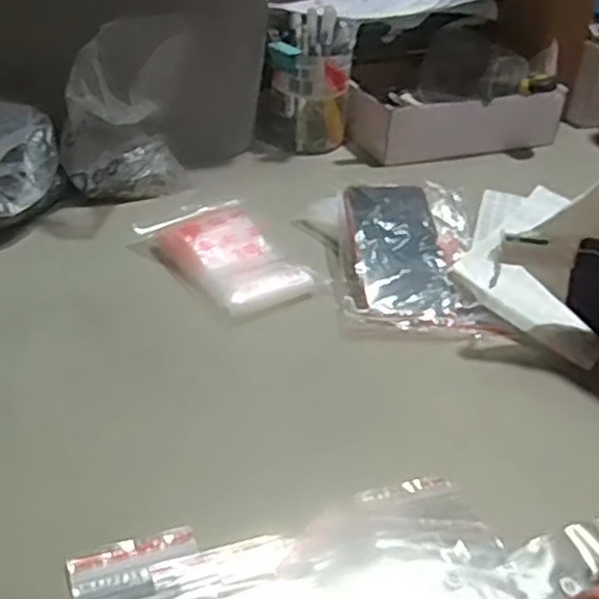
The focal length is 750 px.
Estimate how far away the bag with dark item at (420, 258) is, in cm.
64.3
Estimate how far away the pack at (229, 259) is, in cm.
65.8
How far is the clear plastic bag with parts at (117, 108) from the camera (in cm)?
72.0
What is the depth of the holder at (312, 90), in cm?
85.8
